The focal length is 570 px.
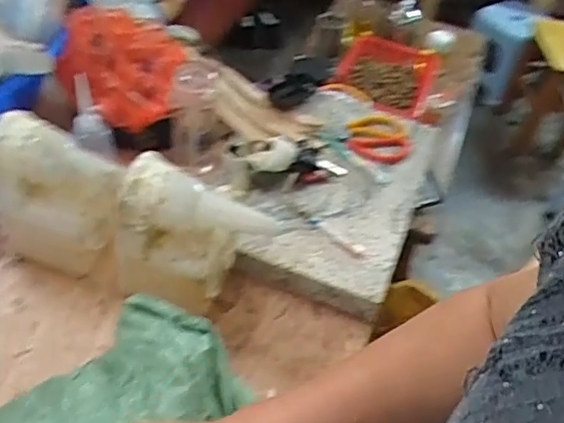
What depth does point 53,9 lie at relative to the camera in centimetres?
82.0

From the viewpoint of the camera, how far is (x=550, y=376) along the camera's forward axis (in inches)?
8.35

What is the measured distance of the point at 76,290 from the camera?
78.0 cm

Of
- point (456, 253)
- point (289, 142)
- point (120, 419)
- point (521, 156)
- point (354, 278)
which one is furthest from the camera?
point (521, 156)

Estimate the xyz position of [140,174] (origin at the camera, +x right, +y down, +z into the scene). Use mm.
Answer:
(-160, -42, 639)

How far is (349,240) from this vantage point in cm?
81.1

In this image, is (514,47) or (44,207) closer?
(44,207)

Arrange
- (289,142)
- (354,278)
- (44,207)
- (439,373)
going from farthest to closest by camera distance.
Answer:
1. (289,142)
2. (354,278)
3. (44,207)
4. (439,373)

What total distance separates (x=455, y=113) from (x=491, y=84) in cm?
102.5

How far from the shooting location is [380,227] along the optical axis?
834 mm

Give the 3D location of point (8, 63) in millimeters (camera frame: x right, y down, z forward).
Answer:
(-412, -223, 845)

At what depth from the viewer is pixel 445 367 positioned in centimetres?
40.8

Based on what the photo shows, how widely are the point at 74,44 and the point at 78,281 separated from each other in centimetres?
38.8

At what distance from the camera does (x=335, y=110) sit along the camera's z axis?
103.9 centimetres

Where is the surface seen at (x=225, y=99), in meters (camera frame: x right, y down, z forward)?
(-0.089, -0.176, 0.890)

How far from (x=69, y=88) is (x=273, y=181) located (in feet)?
1.141

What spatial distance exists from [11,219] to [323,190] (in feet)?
1.440

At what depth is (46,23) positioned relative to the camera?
845mm

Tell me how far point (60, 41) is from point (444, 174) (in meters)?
0.909

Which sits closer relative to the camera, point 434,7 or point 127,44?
point 127,44

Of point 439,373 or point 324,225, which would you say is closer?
point 439,373

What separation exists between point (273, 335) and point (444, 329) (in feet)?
1.195

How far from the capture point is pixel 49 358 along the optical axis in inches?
27.75
